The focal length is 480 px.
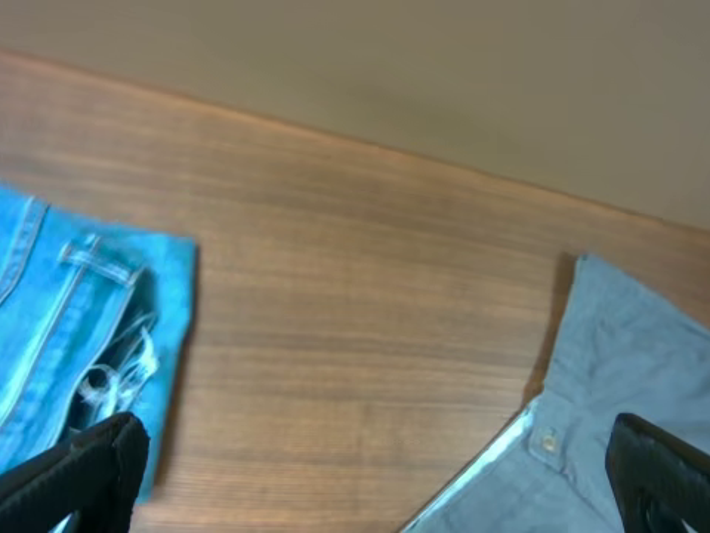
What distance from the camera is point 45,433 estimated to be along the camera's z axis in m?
0.296

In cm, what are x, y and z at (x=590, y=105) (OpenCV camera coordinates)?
(22.6, -15.4, 44.6)

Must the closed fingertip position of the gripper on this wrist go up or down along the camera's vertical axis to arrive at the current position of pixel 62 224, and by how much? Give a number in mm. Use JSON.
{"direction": "up", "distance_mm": 64}

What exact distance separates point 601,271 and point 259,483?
429 mm

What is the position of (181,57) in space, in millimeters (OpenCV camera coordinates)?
(-156, -189, 440)

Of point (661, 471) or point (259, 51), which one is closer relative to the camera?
point (661, 471)

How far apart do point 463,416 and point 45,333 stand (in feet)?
1.120

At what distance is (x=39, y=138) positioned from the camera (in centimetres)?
43.1

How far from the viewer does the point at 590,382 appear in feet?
1.630

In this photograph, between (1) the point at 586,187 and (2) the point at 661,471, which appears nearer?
(2) the point at 661,471

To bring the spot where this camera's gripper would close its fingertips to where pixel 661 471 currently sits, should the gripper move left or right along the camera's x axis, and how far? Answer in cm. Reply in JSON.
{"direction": "right", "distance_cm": 4.6}

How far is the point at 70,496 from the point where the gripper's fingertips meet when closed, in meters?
0.052

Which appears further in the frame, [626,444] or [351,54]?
[351,54]

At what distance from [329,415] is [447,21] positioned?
1.105ft

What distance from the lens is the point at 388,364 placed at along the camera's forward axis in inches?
17.40

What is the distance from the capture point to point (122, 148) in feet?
1.470

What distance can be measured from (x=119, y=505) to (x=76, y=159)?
0.421m

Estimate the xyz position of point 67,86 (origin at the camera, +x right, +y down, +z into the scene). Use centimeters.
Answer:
(-26.6, -16.6, 45.6)

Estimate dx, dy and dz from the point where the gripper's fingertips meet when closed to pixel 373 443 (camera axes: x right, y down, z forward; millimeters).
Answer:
(12, 118, 316)

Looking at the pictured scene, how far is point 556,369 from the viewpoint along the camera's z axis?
48.8cm

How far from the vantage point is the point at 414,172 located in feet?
1.751

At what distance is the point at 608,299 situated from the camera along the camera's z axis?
1.768 ft

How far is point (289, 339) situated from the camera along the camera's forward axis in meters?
0.425

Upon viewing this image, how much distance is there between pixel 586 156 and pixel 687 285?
0.786 ft

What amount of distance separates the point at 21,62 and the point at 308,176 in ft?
0.910

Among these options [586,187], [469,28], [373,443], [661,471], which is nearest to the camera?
[661,471]

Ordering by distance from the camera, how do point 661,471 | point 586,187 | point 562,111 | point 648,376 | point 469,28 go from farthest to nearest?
point 586,187
point 648,376
point 562,111
point 469,28
point 661,471
